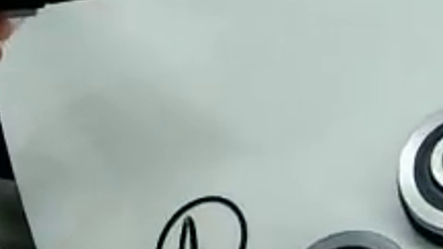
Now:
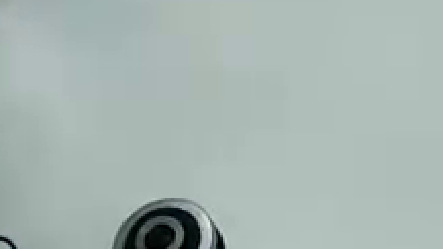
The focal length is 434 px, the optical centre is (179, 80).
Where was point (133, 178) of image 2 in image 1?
[376, 97]
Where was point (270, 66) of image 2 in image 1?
out of view
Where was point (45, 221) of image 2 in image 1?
[271, 172]
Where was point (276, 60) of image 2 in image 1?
out of view
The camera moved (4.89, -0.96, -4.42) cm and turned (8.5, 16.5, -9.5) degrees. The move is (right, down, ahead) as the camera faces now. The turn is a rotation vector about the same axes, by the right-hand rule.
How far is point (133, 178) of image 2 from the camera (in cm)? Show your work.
Match in image 1: (376, 97)
Lens distortion: too large to triangulate
Estimated depth ≈ 21.6 cm
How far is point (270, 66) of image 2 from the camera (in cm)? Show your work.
Match in image 1: out of view, so can't triangulate
Estimated depth ≈ 25.1 cm
